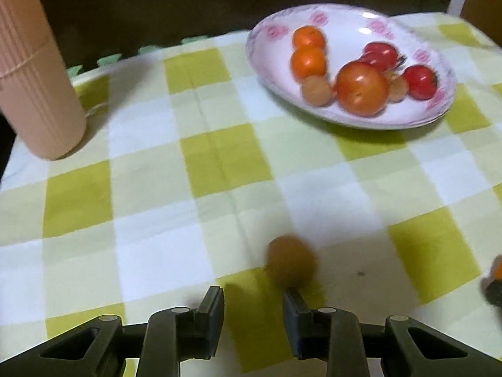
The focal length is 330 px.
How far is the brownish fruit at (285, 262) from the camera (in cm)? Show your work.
Actual span ≈ 2.9 cm
Opposite edges: (266, 262), (316, 262)
Apparent span = 316 - 266 = 50 px
Depth = focal length × actual span / apparent span = 330 × 2.9 / 50 = 19.1 cm
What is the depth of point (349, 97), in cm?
23.0
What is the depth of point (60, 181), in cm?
22.7
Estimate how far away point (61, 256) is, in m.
0.194
